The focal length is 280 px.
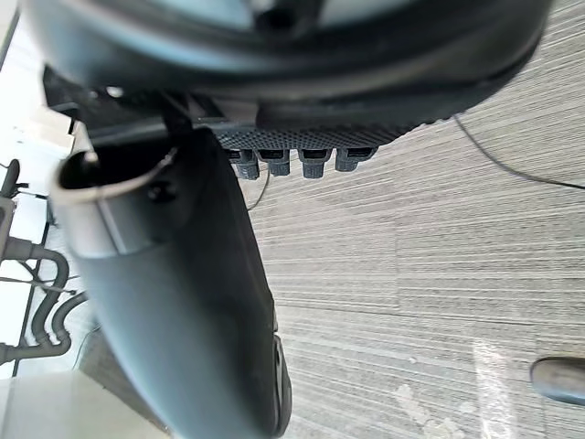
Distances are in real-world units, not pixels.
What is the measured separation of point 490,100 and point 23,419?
1.868m

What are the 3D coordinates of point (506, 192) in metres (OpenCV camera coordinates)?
(0.421, -0.063, 0.553)

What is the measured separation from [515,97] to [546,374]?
54.0 centimetres

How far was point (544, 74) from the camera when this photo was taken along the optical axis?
55.6cm

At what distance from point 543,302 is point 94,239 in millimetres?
650

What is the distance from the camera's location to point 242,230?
0.205 ft

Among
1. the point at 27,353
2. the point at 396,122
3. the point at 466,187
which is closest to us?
the point at 396,122

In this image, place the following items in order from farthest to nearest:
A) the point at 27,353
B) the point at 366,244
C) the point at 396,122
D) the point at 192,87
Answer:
1. the point at 27,353
2. the point at 366,244
3. the point at 396,122
4. the point at 192,87

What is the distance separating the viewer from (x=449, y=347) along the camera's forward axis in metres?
0.555

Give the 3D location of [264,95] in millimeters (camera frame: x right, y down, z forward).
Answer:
(-7, -25, 55)

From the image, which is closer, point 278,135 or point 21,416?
point 278,135

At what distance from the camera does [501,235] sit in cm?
54.2

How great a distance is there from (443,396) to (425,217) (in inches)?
14.56

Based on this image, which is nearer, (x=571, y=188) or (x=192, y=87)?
(x=192, y=87)

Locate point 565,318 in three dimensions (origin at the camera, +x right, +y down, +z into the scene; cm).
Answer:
(45.1, 16.0, 45.5)

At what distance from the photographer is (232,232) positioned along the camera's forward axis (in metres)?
0.057

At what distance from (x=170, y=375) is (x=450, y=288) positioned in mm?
638

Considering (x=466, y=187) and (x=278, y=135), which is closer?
(x=278, y=135)

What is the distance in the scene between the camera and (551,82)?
1.790 ft

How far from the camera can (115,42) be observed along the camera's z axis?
4.3cm

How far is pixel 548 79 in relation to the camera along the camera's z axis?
54.9 centimetres

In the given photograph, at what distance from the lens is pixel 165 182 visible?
0.045m

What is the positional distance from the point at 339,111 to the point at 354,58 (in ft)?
0.043
